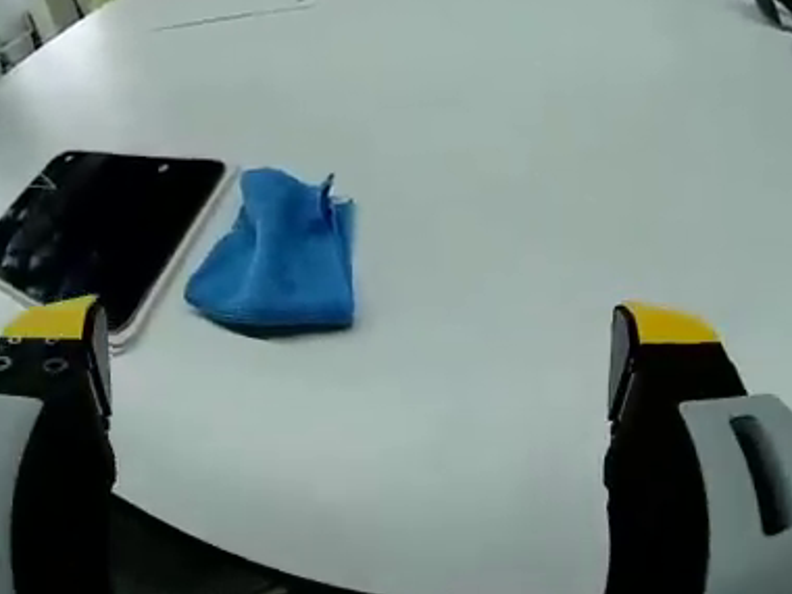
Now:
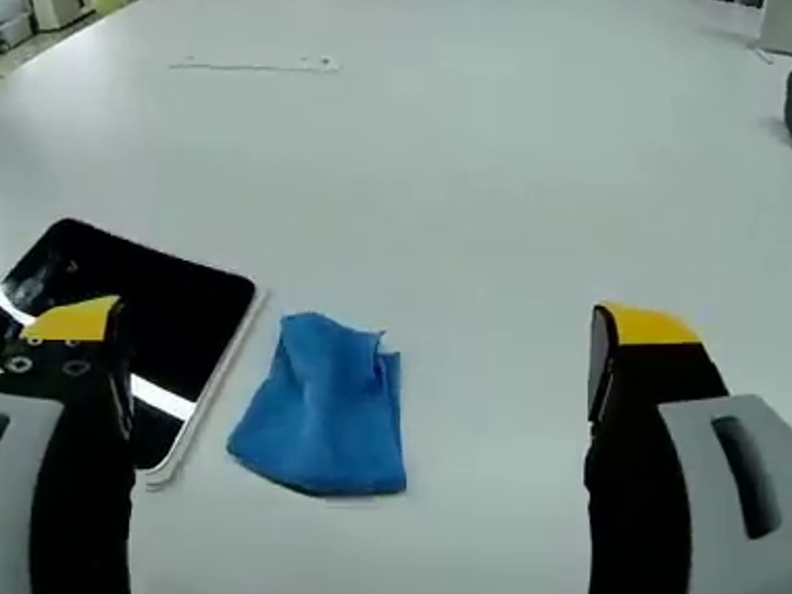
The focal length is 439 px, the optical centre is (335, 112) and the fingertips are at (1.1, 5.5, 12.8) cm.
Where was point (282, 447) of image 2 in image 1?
[233, 287]
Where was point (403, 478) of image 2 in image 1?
[350, 309]
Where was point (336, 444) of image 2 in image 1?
[284, 280]
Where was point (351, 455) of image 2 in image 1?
[297, 289]
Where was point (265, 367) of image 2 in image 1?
[226, 227]
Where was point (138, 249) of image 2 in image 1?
[124, 159]
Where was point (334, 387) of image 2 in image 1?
[283, 227]
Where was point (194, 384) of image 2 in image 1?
[161, 257]
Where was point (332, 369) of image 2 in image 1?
[281, 212]
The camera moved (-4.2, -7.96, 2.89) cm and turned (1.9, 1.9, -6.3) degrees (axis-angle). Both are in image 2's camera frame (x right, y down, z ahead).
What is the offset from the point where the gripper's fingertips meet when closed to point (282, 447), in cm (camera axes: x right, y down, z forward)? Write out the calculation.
In image 1: (233, 287)
Lens distortion: too large to triangulate
Depth by eye: about 17.4 cm
Right of the camera: about -2.7 cm
Down from the camera: about 17.0 cm
From the fingertips = (right, down, depth) - fingertips = (-2.7, 17.0, 17.4) - (1.1, 5.5, 12.8) = (-3.8, 11.5, 4.6) cm
Between the fingers? no
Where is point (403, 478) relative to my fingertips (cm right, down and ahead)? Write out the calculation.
In image 1: (350, 309)
Lens distortion: too large to triangulate
Depth by eye: about 15.6 cm
Right of the camera: about 3.3 cm
Down from the camera: about 17.8 cm
From the fingertips = (right, down, depth) - fingertips = (3.3, 17.8, 15.6) - (1.1, 5.5, 12.8) = (2.2, 12.3, 2.8) cm
Between the fingers? no
